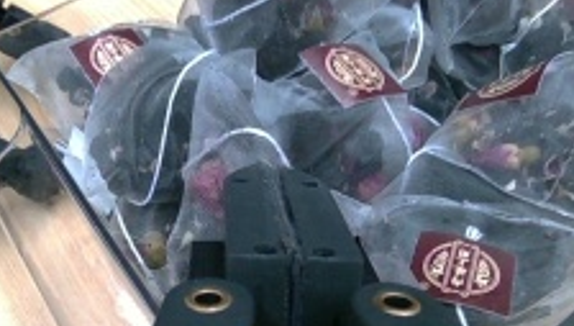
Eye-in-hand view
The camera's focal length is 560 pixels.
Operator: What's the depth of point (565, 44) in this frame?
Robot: 16.3 cm
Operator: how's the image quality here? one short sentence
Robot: It's low-res and a bit soft, with decent bright lighting.
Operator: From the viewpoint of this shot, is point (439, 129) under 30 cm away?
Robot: Yes
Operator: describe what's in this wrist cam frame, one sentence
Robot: A closed dark gripper in front of a pile of sheer mesh tea bags with dark leaves and pink buds inside, white strings and dark red tags, on a light wood surface.
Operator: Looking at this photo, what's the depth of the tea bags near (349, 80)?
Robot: 13.6 cm
